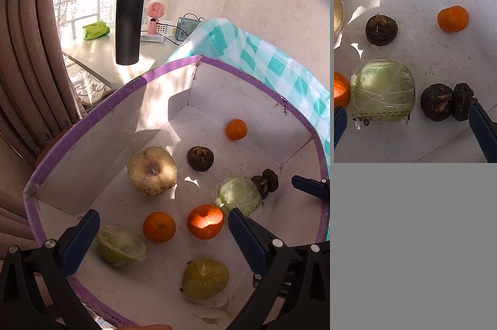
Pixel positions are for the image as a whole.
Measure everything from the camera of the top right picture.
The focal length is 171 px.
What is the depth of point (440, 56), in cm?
21.9
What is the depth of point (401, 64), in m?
0.16
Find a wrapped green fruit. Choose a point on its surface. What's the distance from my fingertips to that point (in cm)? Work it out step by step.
Where the fingertips would meet: pixel (410, 109), depth ≈ 12.9 cm
Wrapped green fruit: pixel (382, 88), depth ≈ 15.2 cm
Forward = object depth − fingertip depth = 15.2 − 12.9 = 2.3 cm
Right of the fingertips ≈ -2.5 cm
Down from the fingertips ≈ -1.3 cm
Distance = √(forward² + right² + down²) = √(2.3² + (-2.5)² + (-1.3)²) = 3.6 cm
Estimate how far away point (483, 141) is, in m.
0.09
